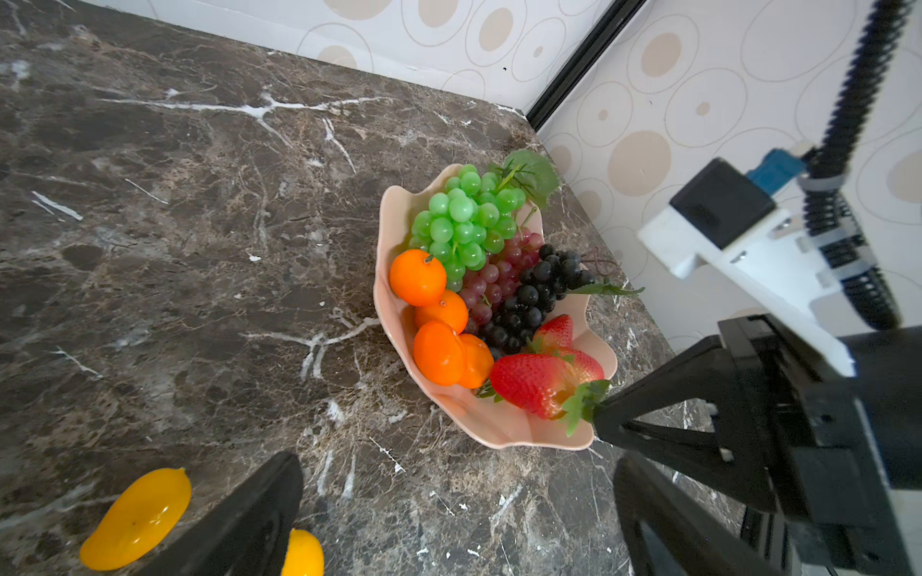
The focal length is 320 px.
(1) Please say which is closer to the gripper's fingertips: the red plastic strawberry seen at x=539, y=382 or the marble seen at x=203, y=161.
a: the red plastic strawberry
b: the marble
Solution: a
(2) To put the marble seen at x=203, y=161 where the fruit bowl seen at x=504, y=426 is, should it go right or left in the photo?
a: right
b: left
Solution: a
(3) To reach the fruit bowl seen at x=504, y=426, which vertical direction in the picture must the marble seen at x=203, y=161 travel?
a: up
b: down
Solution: b
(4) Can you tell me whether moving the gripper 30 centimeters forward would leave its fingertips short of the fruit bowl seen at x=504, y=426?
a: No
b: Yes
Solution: a
